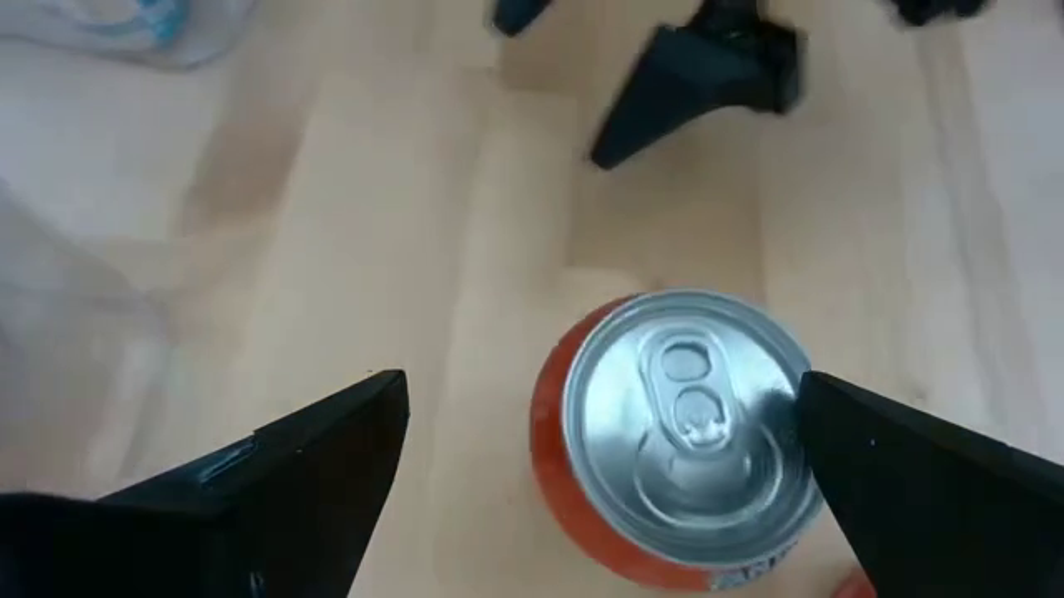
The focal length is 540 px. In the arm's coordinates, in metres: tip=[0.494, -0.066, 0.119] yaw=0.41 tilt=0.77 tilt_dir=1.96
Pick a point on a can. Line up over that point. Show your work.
Can: at (674, 475)
Spot straight below the gripper: (586, 398)
Gap right in the picture ≈ 0.015 m
Gap up in the picture ≈ -0.015 m
Picture right, in the arm's axes = (cos(yaw), sin(yaw)) = (cos(0.41), sin(0.41)) = (0.917, 0.399)
Picture up, in the arm's axes = (-sin(yaw), cos(yaw)) = (-0.399, 0.917)
Move = gap right × picture right + gap up × picture up = 0.015 × (0.917, 0.399) + (-0.015) × (-0.399, 0.917) = (0.020, -0.008) m
Target = tip + move = (0.494, -0.066) + (0.020, -0.008) = (0.514, -0.074) m
Distance to move = √(0.020² + (-0.008)²) = 0.022 m
Lined up already (within 0.02 m)? 0.022 ≥ 0.02, so no
